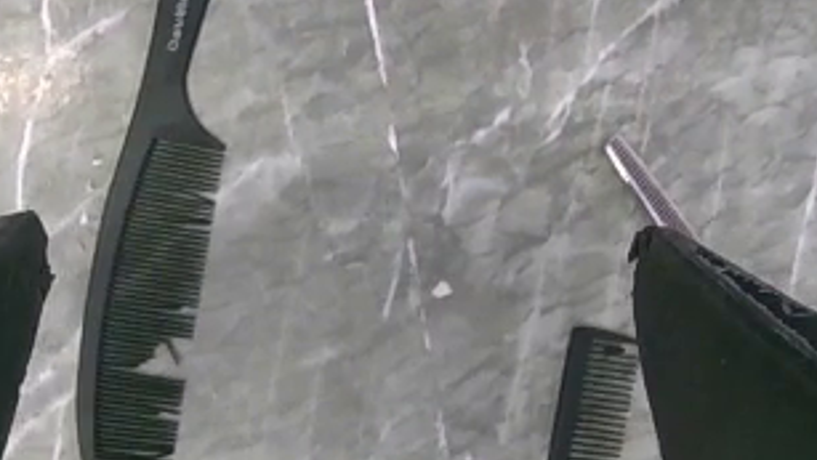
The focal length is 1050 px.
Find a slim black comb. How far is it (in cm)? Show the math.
Pixel: (158, 214)
Endpoints: (117, 163), (219, 181)
Apparent size = √((219 - 117)² + (181 - 163)²) = 104 px
Actual size ≈ 3.4 cm
Distance from the camera = focal length × actual size / apparent size = 1050 × 3.4 / 104 = 34.3 cm
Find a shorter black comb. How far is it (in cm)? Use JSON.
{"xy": [597, 386], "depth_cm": 38.3}
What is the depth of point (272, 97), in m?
0.36
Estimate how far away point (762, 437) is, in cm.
10.0
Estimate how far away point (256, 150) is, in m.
0.36
